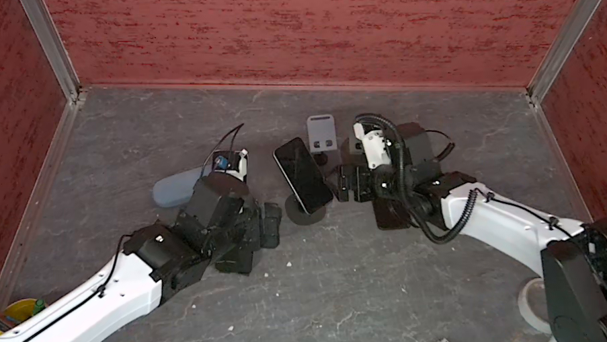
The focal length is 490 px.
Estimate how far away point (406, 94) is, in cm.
122.9
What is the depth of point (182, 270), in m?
0.562
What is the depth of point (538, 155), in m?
1.116
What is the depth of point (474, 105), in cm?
121.1
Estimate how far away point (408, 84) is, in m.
1.267
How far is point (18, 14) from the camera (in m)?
1.033
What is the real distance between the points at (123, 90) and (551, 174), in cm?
103.2
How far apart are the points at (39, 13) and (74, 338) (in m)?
0.828
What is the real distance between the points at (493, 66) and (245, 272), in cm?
79.5
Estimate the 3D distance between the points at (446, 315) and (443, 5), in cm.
64.2
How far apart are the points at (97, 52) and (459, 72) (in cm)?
89.8
